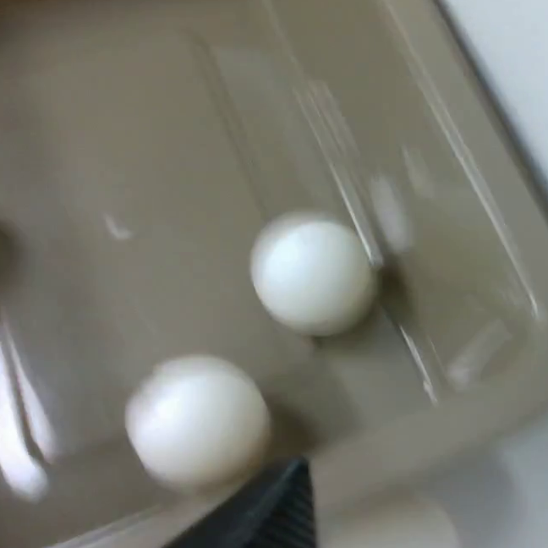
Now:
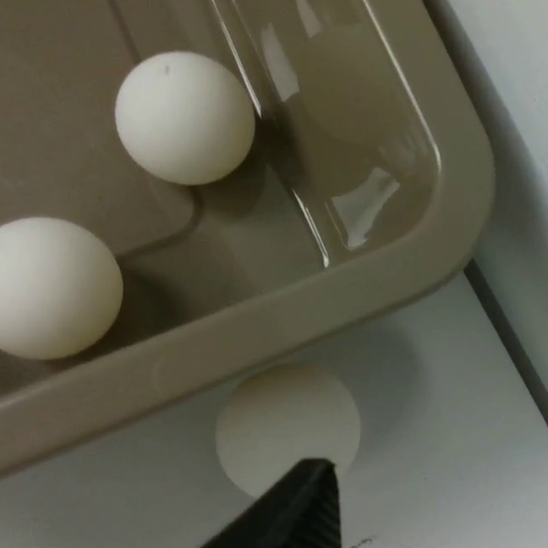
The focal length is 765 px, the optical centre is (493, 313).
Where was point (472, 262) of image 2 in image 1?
out of view
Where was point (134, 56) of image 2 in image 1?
[263, 214]
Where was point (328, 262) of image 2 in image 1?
[435, 398]
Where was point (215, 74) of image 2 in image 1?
[339, 238]
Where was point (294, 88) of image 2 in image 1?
[408, 242]
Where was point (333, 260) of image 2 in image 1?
[440, 395]
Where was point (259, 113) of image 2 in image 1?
[373, 264]
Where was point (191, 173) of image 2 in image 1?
[322, 324]
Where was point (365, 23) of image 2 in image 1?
[472, 199]
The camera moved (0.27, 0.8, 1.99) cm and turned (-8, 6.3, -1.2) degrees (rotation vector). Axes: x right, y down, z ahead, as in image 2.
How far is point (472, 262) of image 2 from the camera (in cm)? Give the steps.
Same point in image 1: out of view, so can't triangulate
Estimated depth ≈ 26.5 cm
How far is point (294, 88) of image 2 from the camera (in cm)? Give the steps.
Same point in image 1: (408, 242)
Lens distortion: small
Corrected for the turn = (408, 242) rotated by (8, -6.3, 1.2) degrees = (321, 127)
Parallax in y = 127 − 88 = 39 px
Pixels from centre = 127 − 313 = -186 px
Depth = (focal length × move down − pixels from centre × move ahead) ÷ parallax = (765 × 0.8 − (-186) × 1.99) ÷ 39 = (612 − (-370.14)) ÷ 39 = 982.14 ÷ 39 = 25.2 cm
